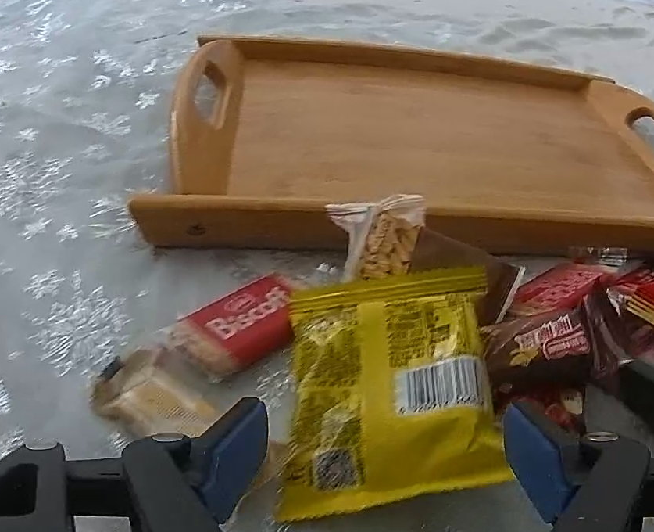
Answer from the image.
3D dist the surface at <441, 88> to the surface at <18, 164>	0.32 m
Distance (the surface at <8, 175>, the surface at <168, 213>)	0.13 m
the surface at <18, 164> depth estimate	0.31 m
depth reading for the surface at <441, 88>	0.45 m
extra depth of the surface at <8, 175> over the surface at <53, 519>	0.23 m
which nearer the surface at <168, 213> vs the surface at <159, 178>	The surface at <168, 213>
3D distance between the surface at <53, 519> and the surface at <159, 178>	0.25 m
